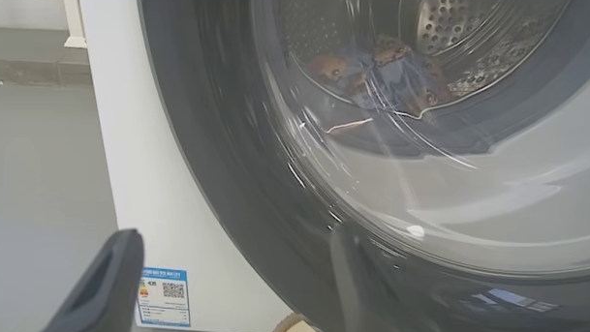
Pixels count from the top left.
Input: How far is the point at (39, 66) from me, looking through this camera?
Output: 1011 mm
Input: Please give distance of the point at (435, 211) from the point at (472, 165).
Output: 58 mm
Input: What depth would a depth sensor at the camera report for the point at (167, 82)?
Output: 369 mm
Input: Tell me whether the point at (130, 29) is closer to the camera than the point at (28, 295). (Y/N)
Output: Y
